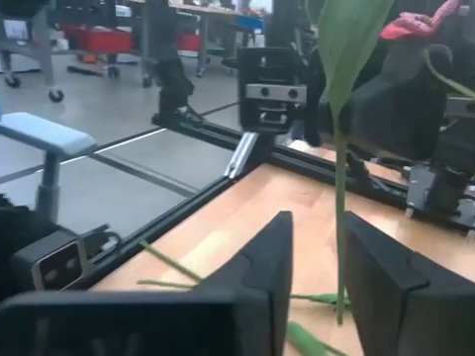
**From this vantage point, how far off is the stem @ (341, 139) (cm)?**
12.8 cm, roughly.

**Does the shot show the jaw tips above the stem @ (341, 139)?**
No.

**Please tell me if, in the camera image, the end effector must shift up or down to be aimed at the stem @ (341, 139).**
Looks like up.

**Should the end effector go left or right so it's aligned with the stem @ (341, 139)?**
Easy: right.

